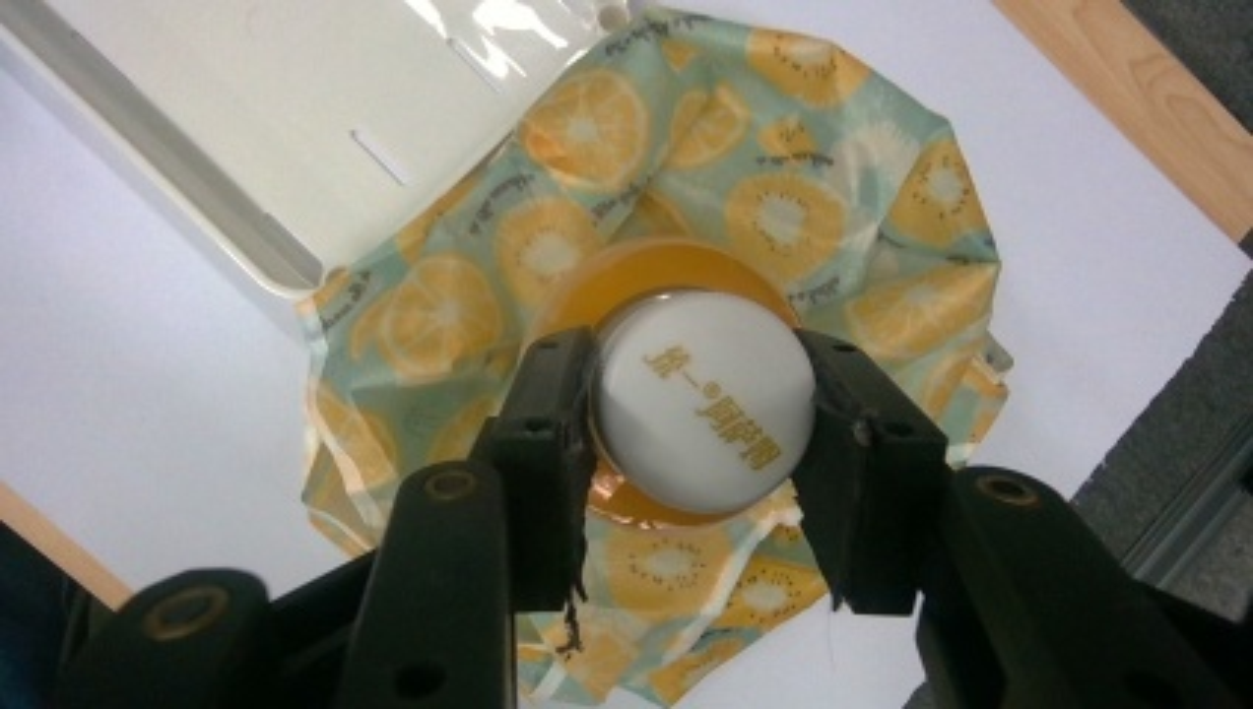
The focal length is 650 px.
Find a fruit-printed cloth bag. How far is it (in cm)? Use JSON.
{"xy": [716, 134], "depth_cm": 26.7}
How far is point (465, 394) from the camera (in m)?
0.274
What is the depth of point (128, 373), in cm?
28.8
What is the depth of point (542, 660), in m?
0.262
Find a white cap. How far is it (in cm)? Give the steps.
Position in the image: (701, 391)
Opposite edges: (592, 403), (811, 403)
Apparent size = 811 − 592 = 219 px
Physical size ≈ 3.2 cm
Distance = focal length × physical size / apparent size = 650 × 3.2 / 219 = 9.5 cm
